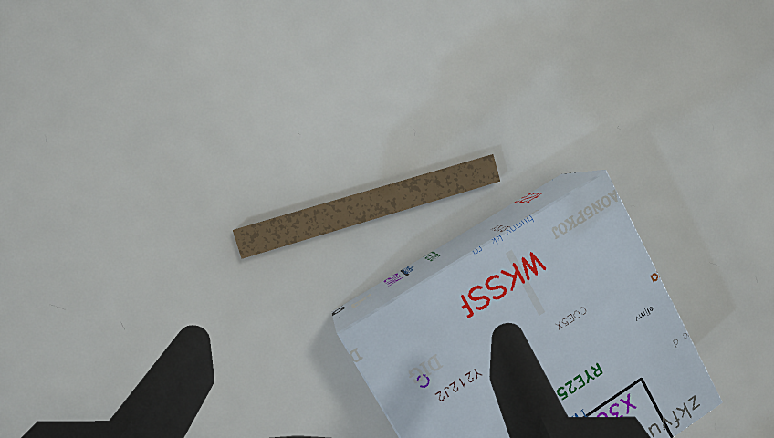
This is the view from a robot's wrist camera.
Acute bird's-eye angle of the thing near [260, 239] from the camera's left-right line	16°
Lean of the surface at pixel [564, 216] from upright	90°
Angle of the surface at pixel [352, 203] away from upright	90°
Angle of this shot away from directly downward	9°
